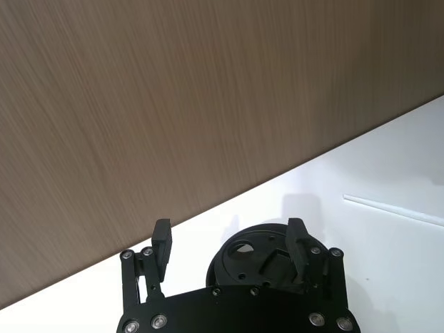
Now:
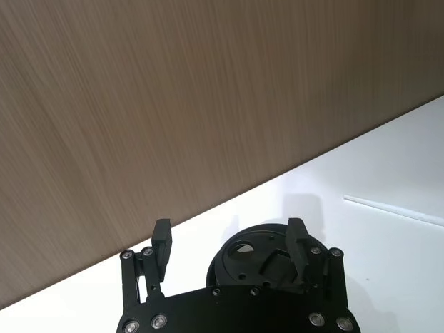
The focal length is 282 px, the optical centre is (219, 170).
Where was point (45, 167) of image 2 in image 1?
[44, 166]
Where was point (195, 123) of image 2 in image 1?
[195, 123]
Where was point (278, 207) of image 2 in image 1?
[278, 207]
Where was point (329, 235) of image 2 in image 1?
[329, 235]
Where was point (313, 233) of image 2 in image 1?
[313, 233]
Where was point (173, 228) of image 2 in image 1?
[172, 228]
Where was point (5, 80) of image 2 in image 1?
[4, 79]
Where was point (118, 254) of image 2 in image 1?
[118, 254]
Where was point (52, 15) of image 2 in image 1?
[51, 14]
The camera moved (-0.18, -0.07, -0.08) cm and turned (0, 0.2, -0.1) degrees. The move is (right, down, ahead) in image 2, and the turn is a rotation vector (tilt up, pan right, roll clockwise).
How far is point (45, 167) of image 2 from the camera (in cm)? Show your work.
In image 1: (44, 166)
Lens distortion: small
Corrected for the turn = (44, 166) rotated by (0, -0.2, 0.1) degrees = (43, 166)
Disparity in x = 43 - 45 = -2 px, too small to triangulate
Estimated depth ≈ 32.7 cm
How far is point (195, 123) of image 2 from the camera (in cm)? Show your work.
In image 1: (195, 123)
Lens distortion: small
Corrected for the turn = (195, 123) rotated by (0, -0.2, 0.1) degrees = (194, 123)
Disparity in x = 194 - 195 = -1 px, too small to triangulate
Estimated depth ≈ 39.0 cm
